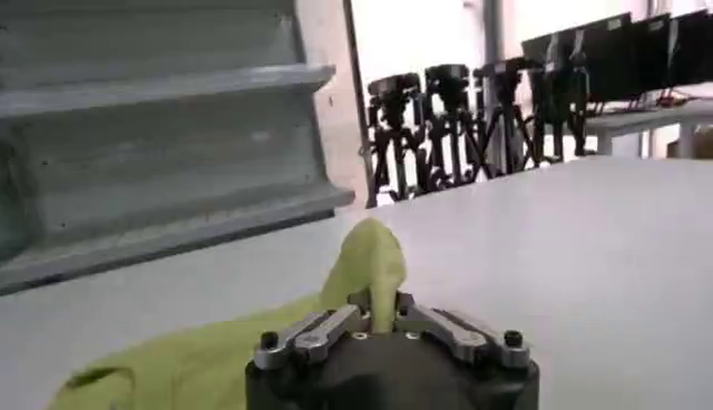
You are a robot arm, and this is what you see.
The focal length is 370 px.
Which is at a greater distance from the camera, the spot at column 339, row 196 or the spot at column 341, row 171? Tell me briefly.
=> I think the spot at column 341, row 171.
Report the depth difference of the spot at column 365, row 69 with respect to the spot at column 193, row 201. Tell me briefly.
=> 0.38 m behind.
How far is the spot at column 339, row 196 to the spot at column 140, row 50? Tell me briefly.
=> Approximately 0.80 m.
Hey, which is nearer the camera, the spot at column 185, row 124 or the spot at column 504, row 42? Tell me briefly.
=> That would be the spot at column 185, row 124.
